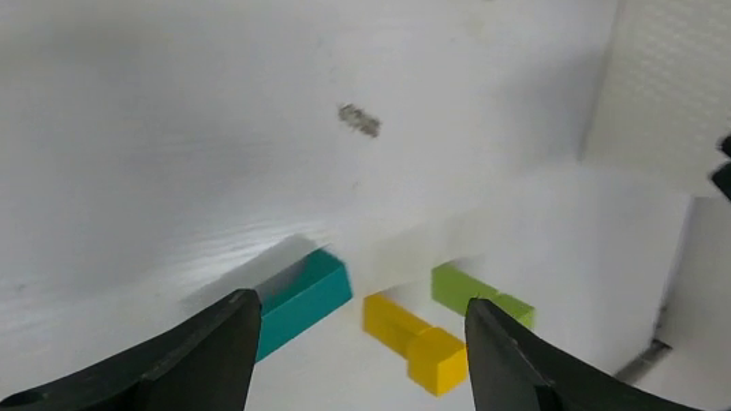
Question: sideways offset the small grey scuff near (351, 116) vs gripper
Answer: Left by 11 millimeters

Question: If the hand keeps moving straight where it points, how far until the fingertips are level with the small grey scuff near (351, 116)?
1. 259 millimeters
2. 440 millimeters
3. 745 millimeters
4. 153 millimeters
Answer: 4

